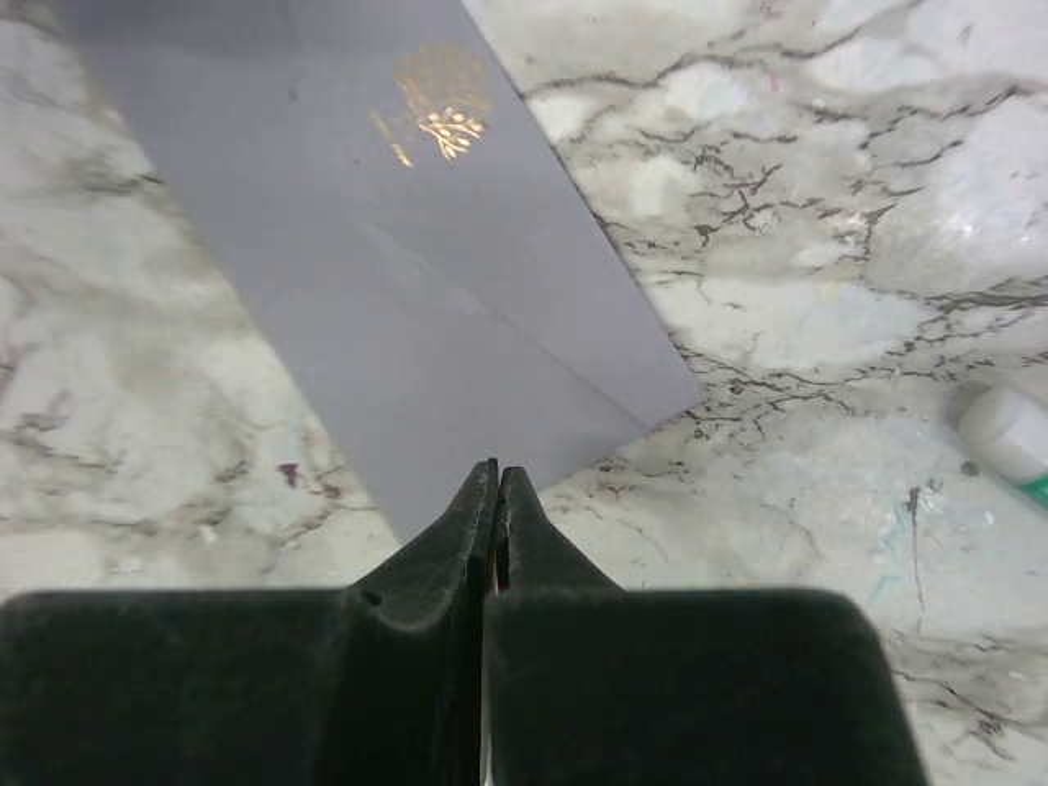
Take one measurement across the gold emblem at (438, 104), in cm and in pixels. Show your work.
Actual span ≈ 3.5 cm
Opposite edges: (403, 164), (468, 54)
Apparent span = √((468 − 403)² + (164 − 54)²) = 128 px
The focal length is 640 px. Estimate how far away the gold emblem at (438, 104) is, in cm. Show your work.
Distance = focal length × actual span ÷ apparent span = 640 × 3.5 ÷ 128 = 17.5 cm
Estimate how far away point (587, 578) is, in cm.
8.3
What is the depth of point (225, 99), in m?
0.198
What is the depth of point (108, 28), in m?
0.203
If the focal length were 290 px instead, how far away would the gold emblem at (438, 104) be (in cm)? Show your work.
Distance = focal length × actual span ÷ apparent span = 290 × 3.5 ÷ 128 = 7.9 cm
